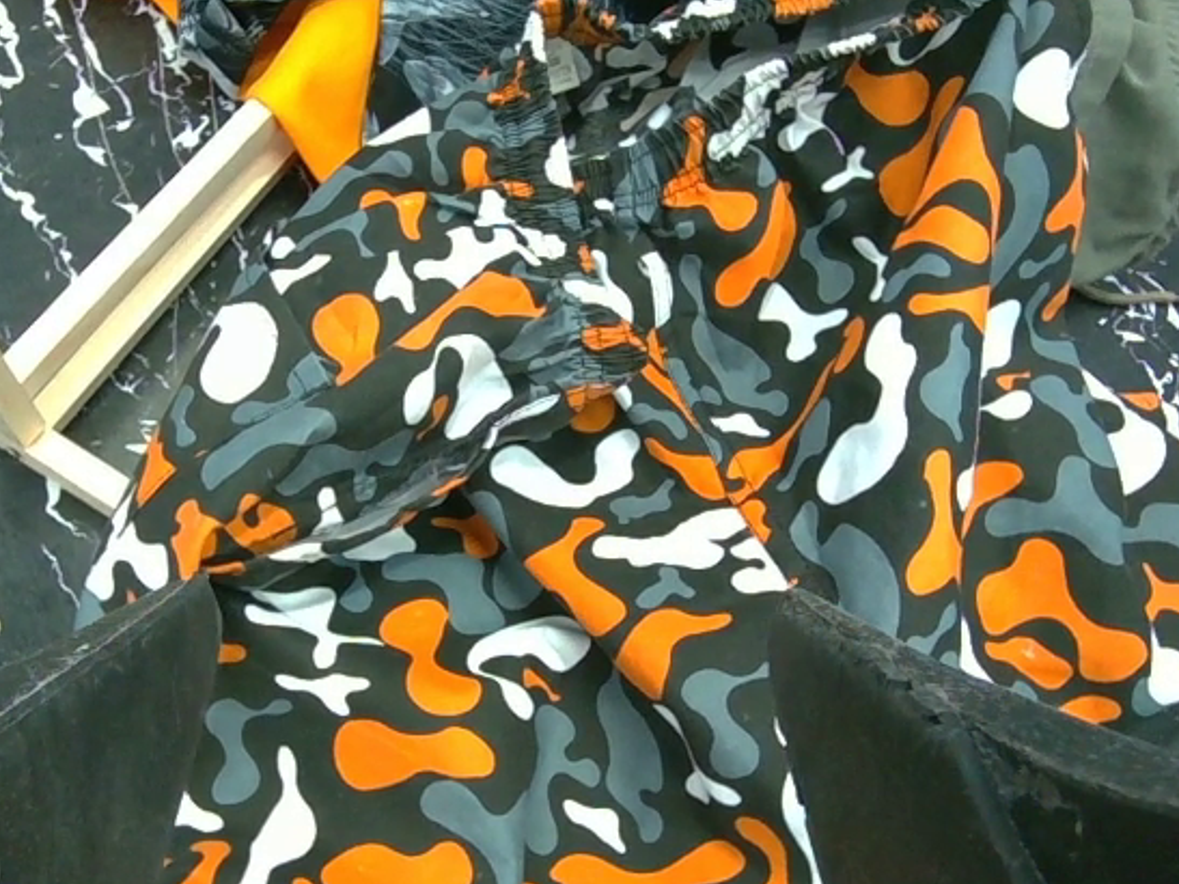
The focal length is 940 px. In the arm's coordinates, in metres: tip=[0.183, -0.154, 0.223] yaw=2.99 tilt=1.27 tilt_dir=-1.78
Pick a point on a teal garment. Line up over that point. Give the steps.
Teal garment: at (1160, 98)
Going straight down, the gripper lands at: (405, 731)
Gap right in the image ≈ 0.314 m
Gap up in the image ≈ 0.268 m
Image right, in the arm's axes = (cos(yaw), sin(yaw)) = (cos(2.99), sin(2.99)) = (-0.989, 0.151)
Image up, in the arm's axes = (-sin(yaw), cos(yaw)) = (-0.151, -0.989)
Move = gap right × image right + gap up × image up = 0.314 × (-0.989, 0.151) + 0.268 × (-0.151, -0.989) = (-0.351, -0.218) m
Target = tip + move = (0.183, -0.154) + (-0.351, -0.218) = (-0.168, -0.372) m
Length of the move = √((-0.351)² + (-0.218)²) = 0.413 m
Lined up before moving (within 0.02 m)? 0.413 ≥ 0.02, so no
